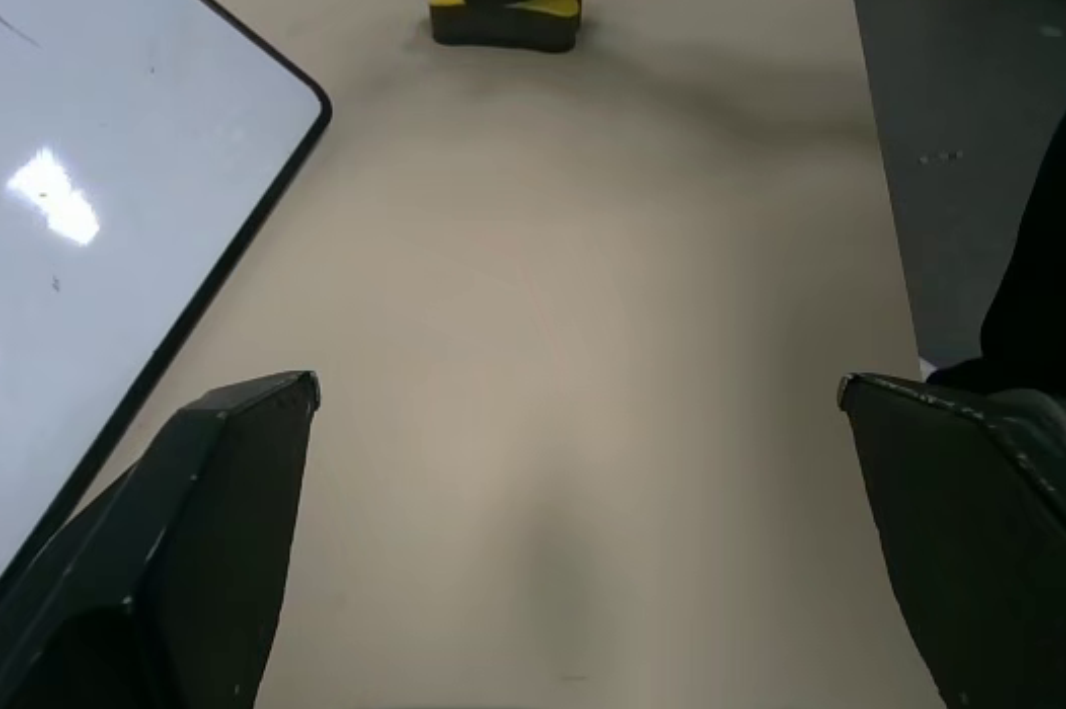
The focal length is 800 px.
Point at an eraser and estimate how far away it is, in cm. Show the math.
Location: (507, 17)
Edge pixels: (430, 6), (580, 16)
Span in pixels = sqrt((580 - 430)**2 + (16 - 6)**2) = 150 px
Real span ~ 6.7 cm
Depth = focal length * real span / span in pixels = 800 * 6.7 / 150 = 35.7 cm
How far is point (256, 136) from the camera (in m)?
0.289
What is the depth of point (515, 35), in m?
0.354
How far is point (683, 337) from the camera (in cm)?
23.7
